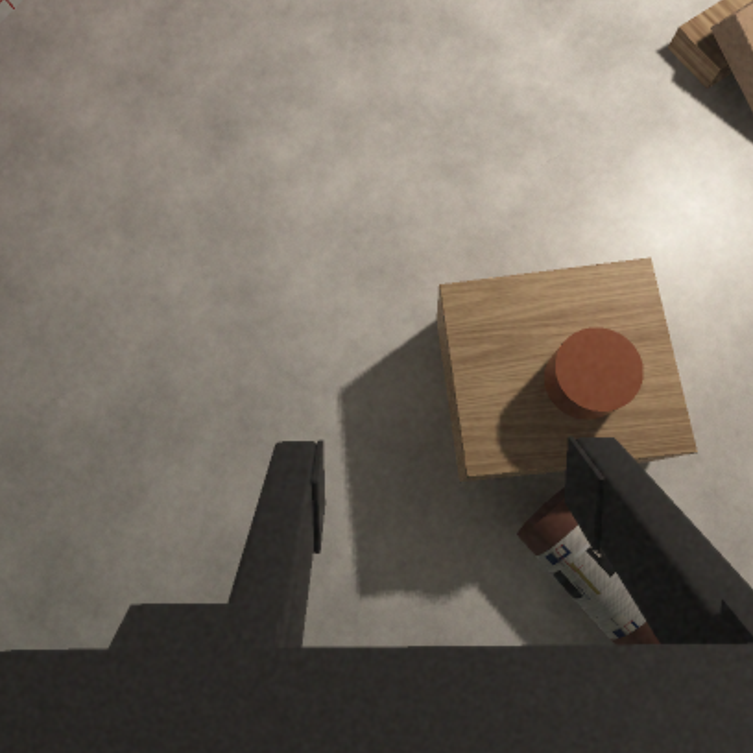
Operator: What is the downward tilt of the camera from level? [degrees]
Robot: approx. 79 degrees
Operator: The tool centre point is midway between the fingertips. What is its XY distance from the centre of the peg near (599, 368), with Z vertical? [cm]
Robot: approx. 10.3 cm
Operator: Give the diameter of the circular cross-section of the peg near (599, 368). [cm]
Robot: approx. 4.3 cm
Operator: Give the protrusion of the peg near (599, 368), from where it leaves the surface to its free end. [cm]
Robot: approx. 3.4 cm
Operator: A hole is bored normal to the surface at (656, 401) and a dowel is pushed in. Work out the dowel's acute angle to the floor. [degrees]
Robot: approx. 90 degrees
